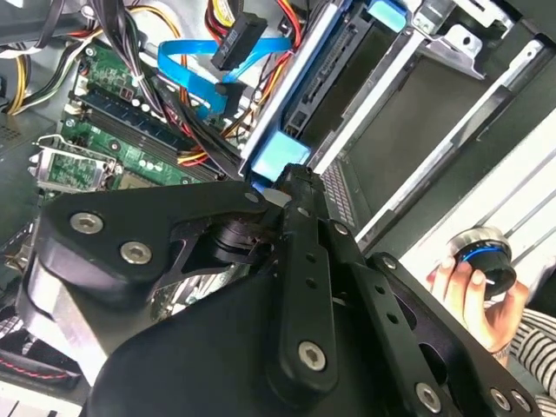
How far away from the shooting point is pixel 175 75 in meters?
0.152

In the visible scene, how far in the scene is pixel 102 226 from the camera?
0.235 feet

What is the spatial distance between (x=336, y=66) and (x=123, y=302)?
141 mm

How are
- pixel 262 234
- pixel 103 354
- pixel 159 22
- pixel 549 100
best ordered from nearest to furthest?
pixel 103 354
pixel 262 234
pixel 549 100
pixel 159 22

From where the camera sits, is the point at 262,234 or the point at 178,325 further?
the point at 262,234

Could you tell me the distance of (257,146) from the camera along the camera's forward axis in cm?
19.1

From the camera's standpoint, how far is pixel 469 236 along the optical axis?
39.0 cm

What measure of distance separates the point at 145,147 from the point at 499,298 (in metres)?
0.424

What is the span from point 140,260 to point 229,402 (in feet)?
0.105

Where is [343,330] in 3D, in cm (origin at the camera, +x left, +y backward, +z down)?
(-1.6, -8.3, 3.0)

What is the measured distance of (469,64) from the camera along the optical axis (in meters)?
0.158

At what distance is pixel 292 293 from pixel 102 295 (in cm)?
3.8

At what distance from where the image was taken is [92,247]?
6.6 centimetres

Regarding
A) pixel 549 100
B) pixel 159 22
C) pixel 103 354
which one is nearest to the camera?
pixel 103 354

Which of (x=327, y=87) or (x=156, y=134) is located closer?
(x=327, y=87)

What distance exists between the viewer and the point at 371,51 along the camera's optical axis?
16.0 centimetres

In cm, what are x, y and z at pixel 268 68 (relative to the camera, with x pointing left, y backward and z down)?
(0.6, -25.5, -10.3)

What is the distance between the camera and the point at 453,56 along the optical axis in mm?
168

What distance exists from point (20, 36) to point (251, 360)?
9.38 inches

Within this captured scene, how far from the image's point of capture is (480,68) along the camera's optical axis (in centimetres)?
15.1

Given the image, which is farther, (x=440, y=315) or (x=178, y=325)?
(x=440, y=315)

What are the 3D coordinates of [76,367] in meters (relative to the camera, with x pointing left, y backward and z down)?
(0.175, -0.299, 0.141)

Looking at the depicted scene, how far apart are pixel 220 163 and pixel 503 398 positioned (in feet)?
0.714
